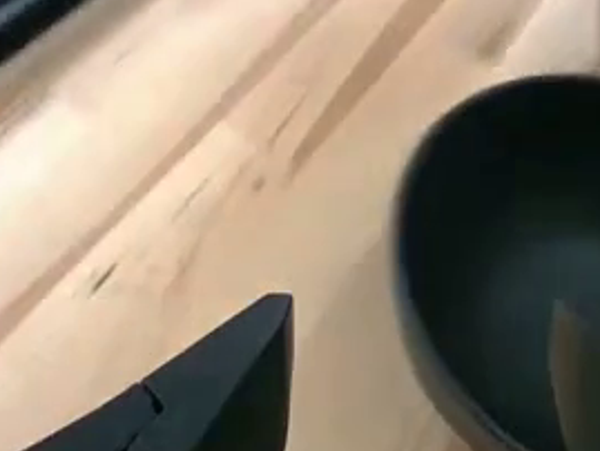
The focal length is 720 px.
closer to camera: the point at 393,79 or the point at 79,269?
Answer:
The point at 79,269
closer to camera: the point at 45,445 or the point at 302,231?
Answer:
The point at 45,445
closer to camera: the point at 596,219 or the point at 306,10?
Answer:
The point at 596,219
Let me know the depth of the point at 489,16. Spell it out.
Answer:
Fifteen inches
